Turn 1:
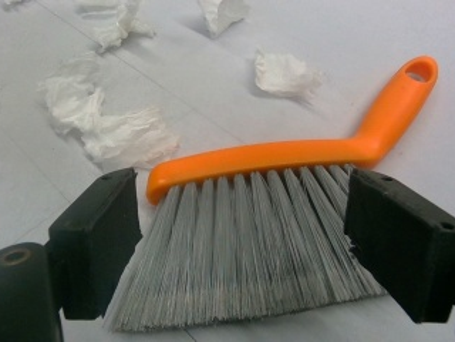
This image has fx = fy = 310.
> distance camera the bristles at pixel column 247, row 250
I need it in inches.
Around 5.0 in
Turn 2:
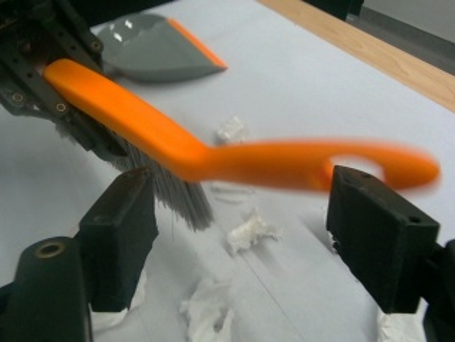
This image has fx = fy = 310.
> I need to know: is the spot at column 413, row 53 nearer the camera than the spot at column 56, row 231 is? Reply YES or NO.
NO
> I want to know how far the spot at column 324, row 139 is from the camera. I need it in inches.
Around 13.4 in
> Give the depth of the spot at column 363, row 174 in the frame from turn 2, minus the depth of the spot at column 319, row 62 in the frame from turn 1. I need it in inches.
-5.3 in
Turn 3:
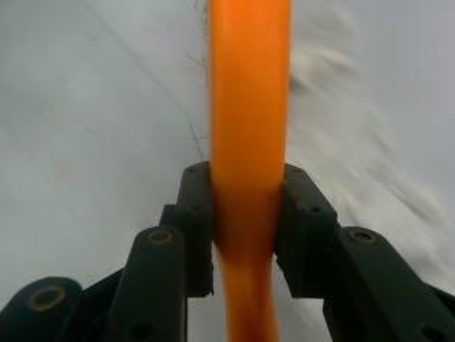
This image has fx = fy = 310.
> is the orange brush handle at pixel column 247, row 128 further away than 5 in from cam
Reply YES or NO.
NO
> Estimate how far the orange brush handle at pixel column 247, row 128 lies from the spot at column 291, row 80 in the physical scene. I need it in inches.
Around 3.2 in
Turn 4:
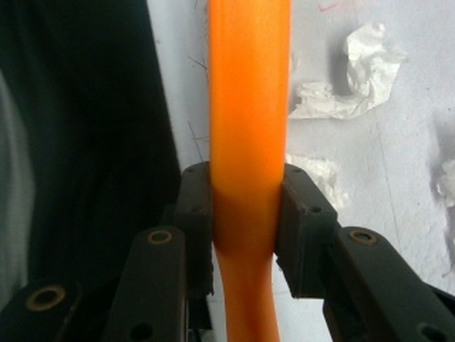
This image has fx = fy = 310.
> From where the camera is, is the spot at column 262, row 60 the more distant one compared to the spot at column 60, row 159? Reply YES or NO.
NO
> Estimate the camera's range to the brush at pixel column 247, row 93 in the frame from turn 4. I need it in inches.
Around 3.3 in
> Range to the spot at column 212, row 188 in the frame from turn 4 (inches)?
Around 3.7 in
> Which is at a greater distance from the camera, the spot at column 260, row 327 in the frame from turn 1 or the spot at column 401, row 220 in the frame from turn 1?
The spot at column 260, row 327 in the frame from turn 1
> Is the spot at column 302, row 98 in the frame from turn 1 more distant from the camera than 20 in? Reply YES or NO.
NO
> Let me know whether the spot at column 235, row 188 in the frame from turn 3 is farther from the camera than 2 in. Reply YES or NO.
YES
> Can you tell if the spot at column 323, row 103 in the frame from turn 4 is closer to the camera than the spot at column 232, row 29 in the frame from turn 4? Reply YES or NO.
NO
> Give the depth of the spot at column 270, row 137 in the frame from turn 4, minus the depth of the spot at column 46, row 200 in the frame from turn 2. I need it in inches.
-8.3 in
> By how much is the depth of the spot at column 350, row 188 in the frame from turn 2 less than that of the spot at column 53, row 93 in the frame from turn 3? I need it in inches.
4.0 in
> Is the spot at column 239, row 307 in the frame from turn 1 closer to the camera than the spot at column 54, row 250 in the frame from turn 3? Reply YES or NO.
YES
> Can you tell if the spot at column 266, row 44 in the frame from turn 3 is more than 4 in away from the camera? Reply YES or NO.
NO
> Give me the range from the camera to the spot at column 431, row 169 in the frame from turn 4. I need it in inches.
Around 6.5 in
